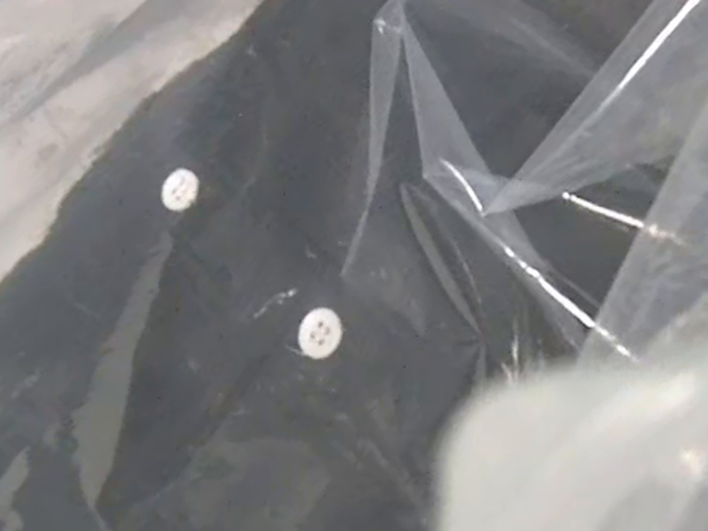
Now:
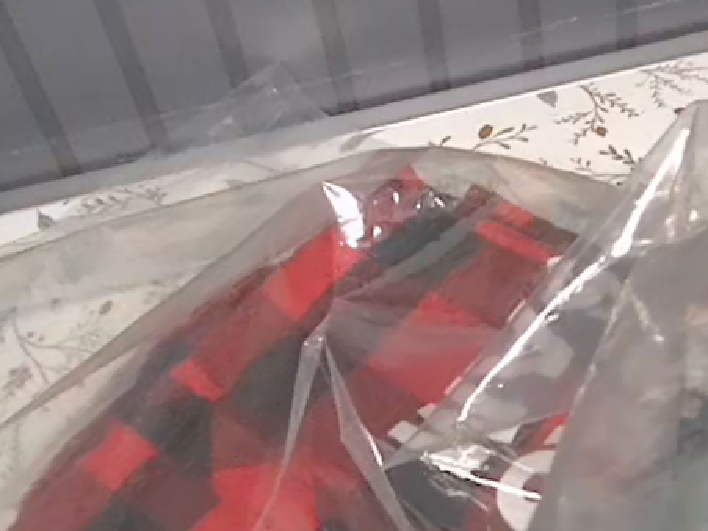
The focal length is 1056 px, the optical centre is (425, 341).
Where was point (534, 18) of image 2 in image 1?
out of view
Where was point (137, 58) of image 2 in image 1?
out of view
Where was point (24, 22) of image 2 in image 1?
out of view
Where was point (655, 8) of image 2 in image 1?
out of view
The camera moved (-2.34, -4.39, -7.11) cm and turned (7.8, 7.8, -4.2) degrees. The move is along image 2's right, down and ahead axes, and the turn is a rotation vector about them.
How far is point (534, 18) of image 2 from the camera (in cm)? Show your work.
Same point in image 1: out of view, so can't triangulate
Depth by eye ~ 58.7 cm
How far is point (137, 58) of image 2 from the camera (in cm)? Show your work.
Same point in image 1: out of view, so can't triangulate
Depth by eye ~ 56.5 cm
